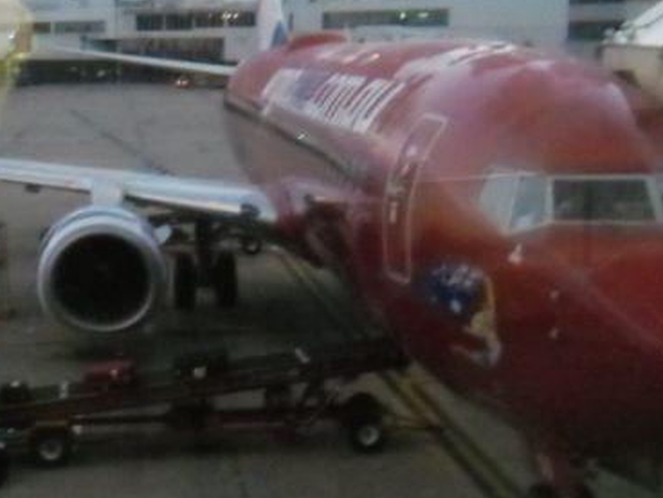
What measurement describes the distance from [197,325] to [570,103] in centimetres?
978

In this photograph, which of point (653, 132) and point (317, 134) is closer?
point (653, 132)

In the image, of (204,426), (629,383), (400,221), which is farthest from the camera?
(204,426)

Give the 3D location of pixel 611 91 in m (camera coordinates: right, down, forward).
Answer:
(1.65, -0.93, 9.70)

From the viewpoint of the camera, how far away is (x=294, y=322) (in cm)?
1864

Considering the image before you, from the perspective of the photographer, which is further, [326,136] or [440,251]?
[326,136]

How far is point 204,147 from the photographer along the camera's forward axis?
142 ft

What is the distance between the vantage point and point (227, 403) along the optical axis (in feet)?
47.9

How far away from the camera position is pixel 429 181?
10.1m

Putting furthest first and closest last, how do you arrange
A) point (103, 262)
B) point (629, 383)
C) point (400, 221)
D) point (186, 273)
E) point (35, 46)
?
point (35, 46)
point (186, 273)
point (103, 262)
point (400, 221)
point (629, 383)

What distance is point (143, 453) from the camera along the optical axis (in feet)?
42.3

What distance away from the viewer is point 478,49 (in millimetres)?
12869

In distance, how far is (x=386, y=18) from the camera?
24.4m

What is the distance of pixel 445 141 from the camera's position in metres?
10.2

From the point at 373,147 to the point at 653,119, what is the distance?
3.17 m

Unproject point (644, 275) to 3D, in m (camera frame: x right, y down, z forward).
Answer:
(1.59, 0.13, 8.34)

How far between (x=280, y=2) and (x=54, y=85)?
75.9 ft

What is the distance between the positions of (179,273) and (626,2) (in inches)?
311

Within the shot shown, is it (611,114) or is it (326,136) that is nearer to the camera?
(611,114)

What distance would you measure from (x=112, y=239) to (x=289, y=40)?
344 inches

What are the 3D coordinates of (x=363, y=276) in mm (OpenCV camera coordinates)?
(228, 202, 11811)

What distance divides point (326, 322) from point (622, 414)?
1014cm

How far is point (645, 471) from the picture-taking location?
29.4 feet
